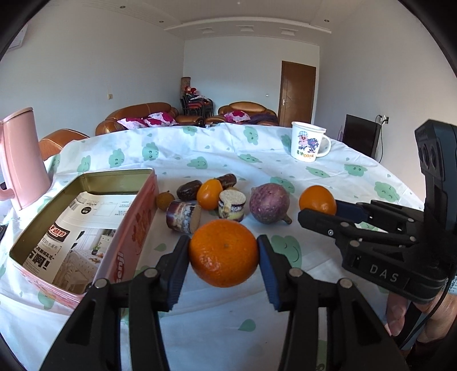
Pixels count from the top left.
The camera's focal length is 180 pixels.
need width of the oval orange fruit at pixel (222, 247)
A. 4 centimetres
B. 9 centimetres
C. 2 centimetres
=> A
